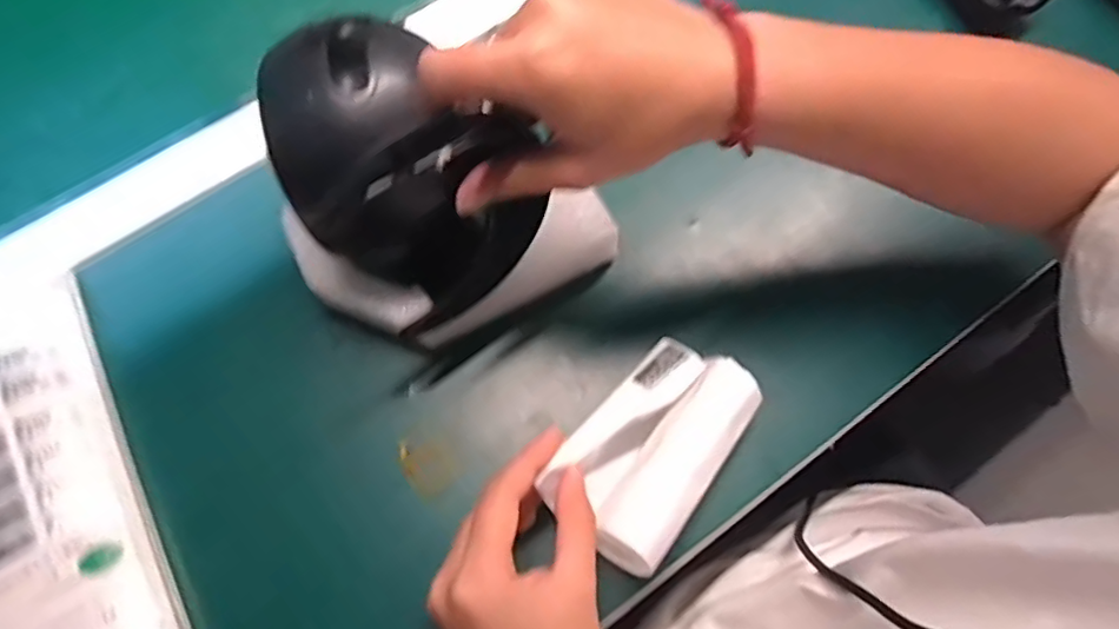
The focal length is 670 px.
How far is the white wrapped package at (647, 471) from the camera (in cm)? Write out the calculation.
Opposite edges: (739, 362), (598, 551)
Real size ≈ 11.7 cm
Size in the image = √((739 - 598)² + (551 - 362)²) = 236 px
Depth = focal length · real size / size in the image = 670 · 11.7 / 236 = 33.2 cm
